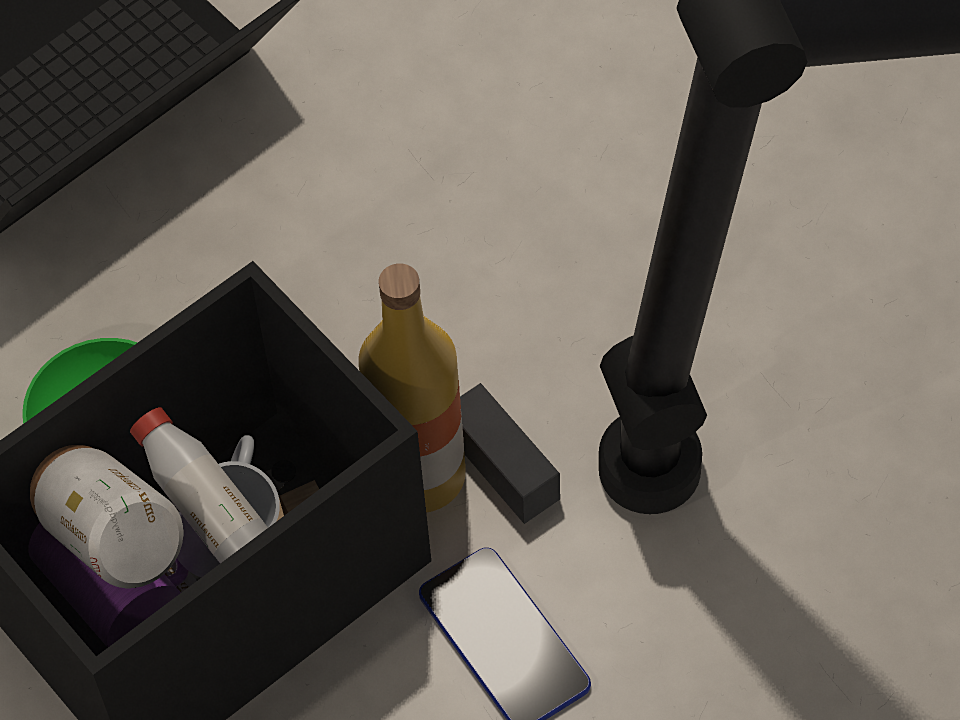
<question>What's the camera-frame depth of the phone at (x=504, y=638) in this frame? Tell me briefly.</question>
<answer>Approximately 7.3 ft.</answer>
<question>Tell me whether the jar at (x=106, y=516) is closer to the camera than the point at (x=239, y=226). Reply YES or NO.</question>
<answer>YES.</answer>
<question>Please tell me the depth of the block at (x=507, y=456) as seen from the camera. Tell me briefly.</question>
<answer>7.4 ft.</answer>
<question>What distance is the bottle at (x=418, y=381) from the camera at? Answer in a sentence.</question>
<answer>The bottle at (x=418, y=381) sits about 7.0 ft away.</answer>
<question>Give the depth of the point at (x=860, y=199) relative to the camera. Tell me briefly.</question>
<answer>Looks like 8.0 ft.</answer>
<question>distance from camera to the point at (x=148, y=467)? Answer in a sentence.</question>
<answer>Its depth is about 7.4 ft.</answer>
